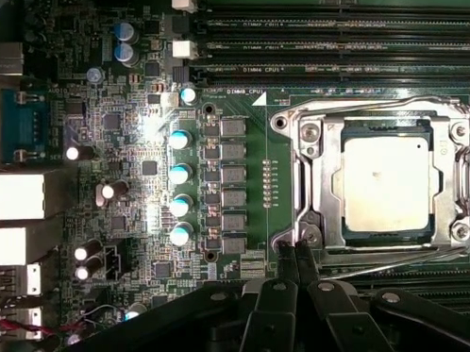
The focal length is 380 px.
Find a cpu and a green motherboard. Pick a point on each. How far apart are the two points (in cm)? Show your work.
Cpu: pixel (387, 181), depth ≈ 16.8 cm
Green motherboard: pixel (135, 135), depth ≈ 16.9 cm
Offset in the image plane ≈ 11.5 cm
Depth offset = 16.9 - 16.8 = 0.1 cm
Total distance = √(offset in the image plane² + depth offset²) = √(11.5² + 0.1²) = 11.5 cm
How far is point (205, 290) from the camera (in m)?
0.105
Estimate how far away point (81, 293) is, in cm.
16.6
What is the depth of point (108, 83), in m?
0.168
